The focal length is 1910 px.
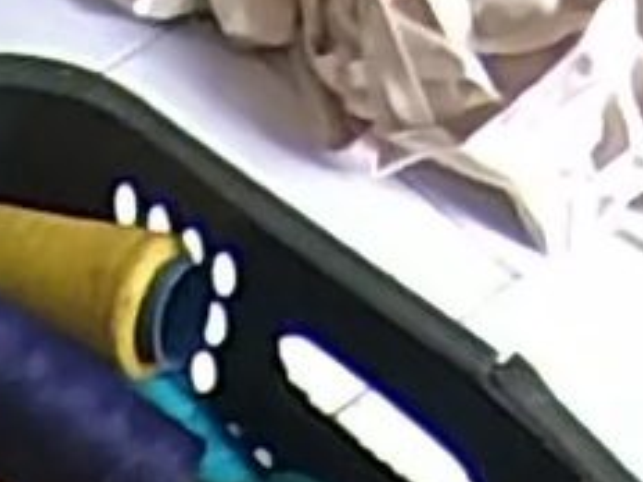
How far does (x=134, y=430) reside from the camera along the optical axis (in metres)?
0.662

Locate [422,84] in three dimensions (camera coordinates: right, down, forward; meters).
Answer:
(0.082, -0.130, 1.609)

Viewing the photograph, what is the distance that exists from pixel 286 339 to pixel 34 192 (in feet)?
0.368

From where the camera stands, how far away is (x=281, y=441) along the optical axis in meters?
0.724

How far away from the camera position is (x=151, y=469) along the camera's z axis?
2.144 ft

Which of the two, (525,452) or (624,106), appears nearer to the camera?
(525,452)

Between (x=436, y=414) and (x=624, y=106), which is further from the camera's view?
(x=624, y=106)

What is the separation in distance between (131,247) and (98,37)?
1.100 metres

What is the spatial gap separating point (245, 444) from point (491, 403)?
5.28 inches

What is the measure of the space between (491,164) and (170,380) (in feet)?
3.079

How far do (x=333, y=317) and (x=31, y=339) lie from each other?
106mm

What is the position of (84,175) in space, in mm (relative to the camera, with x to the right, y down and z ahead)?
(-87, -24, 705)

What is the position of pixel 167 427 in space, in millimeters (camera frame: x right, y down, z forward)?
(-54, 66, 673)

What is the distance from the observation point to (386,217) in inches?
66.43

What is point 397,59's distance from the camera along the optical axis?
1620 mm

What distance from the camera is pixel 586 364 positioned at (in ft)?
5.733

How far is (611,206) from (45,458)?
3.537 feet

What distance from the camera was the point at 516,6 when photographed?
1.575m

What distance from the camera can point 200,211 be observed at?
69.1cm

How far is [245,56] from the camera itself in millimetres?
1763
